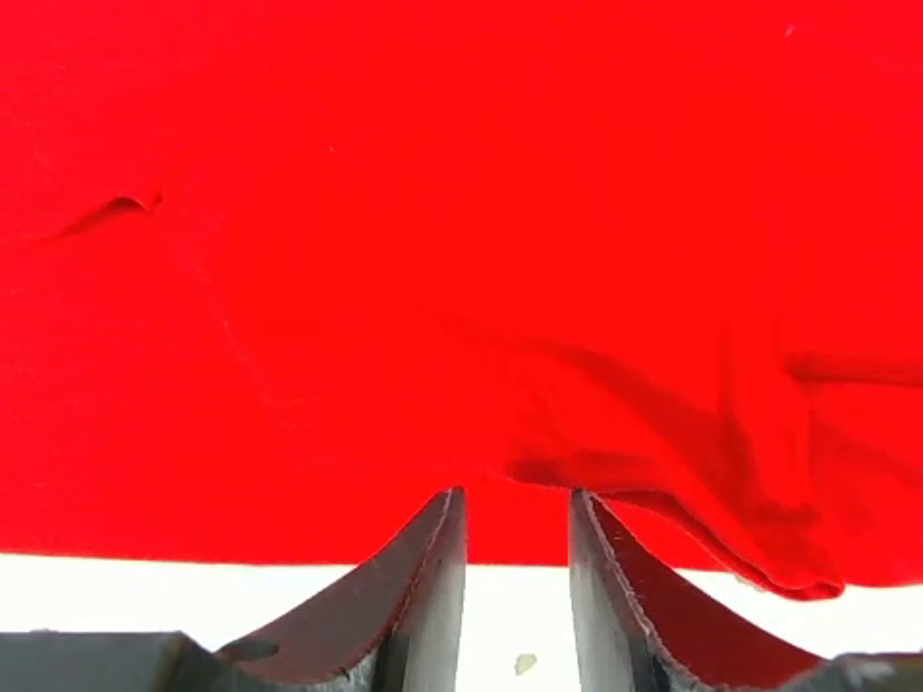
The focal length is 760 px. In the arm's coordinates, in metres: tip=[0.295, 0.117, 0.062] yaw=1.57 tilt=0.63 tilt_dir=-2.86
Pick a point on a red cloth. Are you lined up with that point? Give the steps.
Red cloth: pixel (288, 240)
Where the gripper would land if lowered vertically: (556, 433)
Gap right in the picture ≈ -0.049 m
Gap up in the picture ≈ 0.051 m
Picture right, in the arm's axes = (cos(yaw), sin(yaw)) = (cos(1.57), sin(1.57)) = (0.001, 1.000)
Picture up, in the arm's axes = (-sin(yaw), cos(yaw)) = (-1.000, 0.001)
Move = gap right · picture right + gap up · picture up = -0.049 · (0.001, 1.000) + 0.051 · (-1.000, 0.001) = (-0.051, -0.049) m
New position = tip + move = (0.295, 0.117) + (-0.051, -0.049) = (0.244, 0.068) m
Length of the move = √((-0.051)² + (-0.049)²) = 0.071 m
Lined up (within 0.02 m)? 0.071 ≥ 0.02, so no
